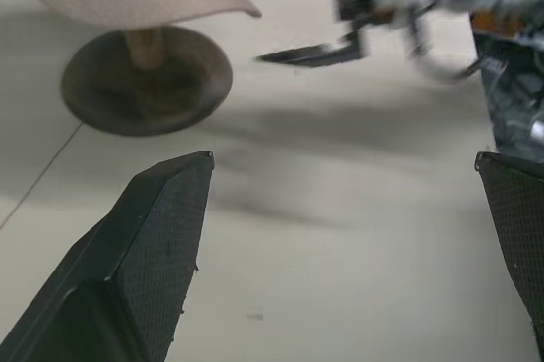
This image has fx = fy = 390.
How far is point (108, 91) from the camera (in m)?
0.337
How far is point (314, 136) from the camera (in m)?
0.356
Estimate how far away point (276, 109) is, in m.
0.373
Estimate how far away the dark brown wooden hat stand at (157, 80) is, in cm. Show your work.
True size ≈ 15.5 cm
Endpoints: (60, 90), (232, 74)
Apparent size = √((232 − 60)² + (90 − 74)²) = 173 px
Distance = focal length × true size / apparent size = 390 × 15.5 / 173 = 34.9 cm
